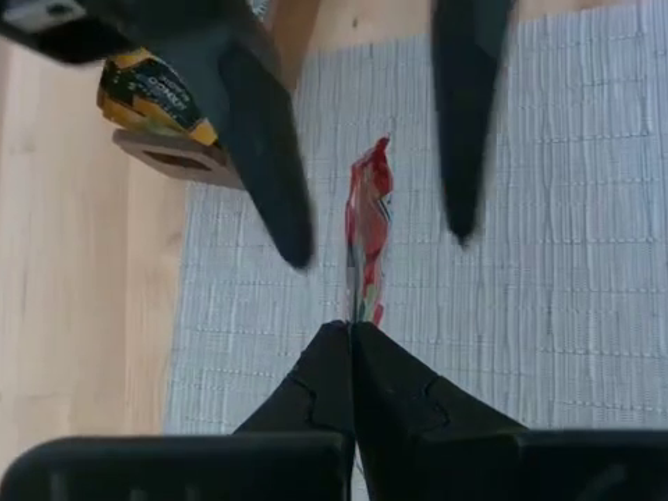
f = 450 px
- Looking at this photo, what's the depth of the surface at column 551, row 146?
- 24.6 centimeters.
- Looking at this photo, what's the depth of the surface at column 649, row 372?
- 21.5 centimeters.
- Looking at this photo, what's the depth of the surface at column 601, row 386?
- 21.8 centimeters.
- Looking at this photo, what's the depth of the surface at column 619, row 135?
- 23.8 centimeters.
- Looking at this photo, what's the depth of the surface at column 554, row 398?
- 22.2 centimeters.
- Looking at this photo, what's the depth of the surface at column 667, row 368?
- 21.4 centimeters.
